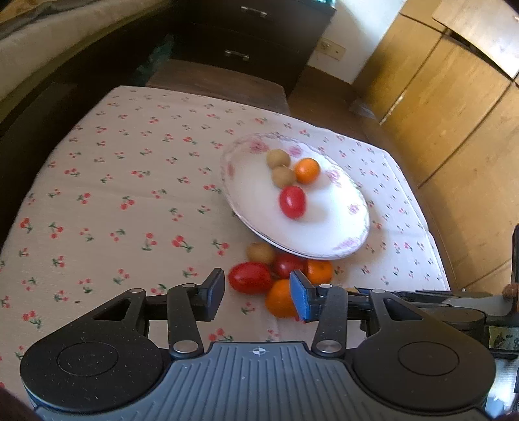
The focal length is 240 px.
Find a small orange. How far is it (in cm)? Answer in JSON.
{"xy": [307, 170], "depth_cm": 29.1}
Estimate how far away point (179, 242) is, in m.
0.21
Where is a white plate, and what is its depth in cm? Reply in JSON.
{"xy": [332, 228], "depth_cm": 27.6}
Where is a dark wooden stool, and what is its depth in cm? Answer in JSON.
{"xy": [175, 75], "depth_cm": 39.1}
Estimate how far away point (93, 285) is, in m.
0.16
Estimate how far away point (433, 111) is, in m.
0.70
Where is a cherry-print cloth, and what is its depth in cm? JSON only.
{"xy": [126, 206], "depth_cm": 20.8}
